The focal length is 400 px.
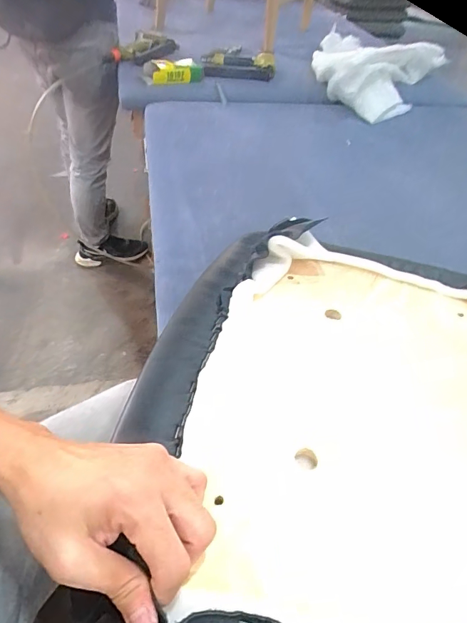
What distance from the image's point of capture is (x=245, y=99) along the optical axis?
977 millimetres

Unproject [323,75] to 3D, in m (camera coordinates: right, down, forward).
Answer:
(0.228, -0.601, 1.031)

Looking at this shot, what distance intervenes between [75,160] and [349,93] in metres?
0.914

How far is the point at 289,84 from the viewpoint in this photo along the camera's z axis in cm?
101.3

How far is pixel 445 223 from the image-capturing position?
69.1 cm

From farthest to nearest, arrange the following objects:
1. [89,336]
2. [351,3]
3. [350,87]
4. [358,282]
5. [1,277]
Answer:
[351,3]
[1,277]
[89,336]
[350,87]
[358,282]

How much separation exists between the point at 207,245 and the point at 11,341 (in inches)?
44.53

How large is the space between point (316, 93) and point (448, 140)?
1.188 feet

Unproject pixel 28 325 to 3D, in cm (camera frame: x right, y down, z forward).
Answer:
(-73.6, 4.8, 144.6)

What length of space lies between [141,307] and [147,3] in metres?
1.038

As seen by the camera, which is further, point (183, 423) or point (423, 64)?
point (423, 64)

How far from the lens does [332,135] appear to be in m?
0.858

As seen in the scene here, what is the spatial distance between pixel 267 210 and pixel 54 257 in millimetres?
1333

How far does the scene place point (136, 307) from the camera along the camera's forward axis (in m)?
1.521

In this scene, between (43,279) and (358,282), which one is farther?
(43,279)

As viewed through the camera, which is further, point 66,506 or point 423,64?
point 423,64

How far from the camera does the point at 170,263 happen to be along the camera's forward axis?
0.563 meters

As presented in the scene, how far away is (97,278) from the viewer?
1.599m

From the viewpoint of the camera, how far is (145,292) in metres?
1.546

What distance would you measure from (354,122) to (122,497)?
97.1cm

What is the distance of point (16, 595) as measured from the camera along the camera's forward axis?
0.337 metres

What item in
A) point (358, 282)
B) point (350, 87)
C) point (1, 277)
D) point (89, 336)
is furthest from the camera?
point (1, 277)

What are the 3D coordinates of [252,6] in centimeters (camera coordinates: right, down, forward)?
(7.4, -122.2, 162.4)
